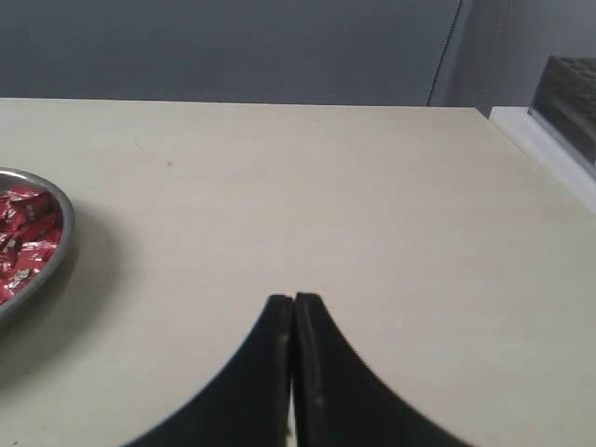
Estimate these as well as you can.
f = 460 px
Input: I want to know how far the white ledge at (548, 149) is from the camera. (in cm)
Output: 58.7 cm
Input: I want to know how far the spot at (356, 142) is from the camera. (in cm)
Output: 58.6 cm
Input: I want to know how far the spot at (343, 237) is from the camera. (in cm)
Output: 42.7 cm
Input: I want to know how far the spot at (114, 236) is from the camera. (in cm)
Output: 40.9 cm
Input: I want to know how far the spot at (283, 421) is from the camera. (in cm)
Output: 6.5 cm
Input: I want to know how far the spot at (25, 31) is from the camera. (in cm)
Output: 80.4 cm
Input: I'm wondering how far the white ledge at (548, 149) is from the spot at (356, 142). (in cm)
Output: 24.4 cm
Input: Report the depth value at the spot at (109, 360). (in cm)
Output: 30.6 cm
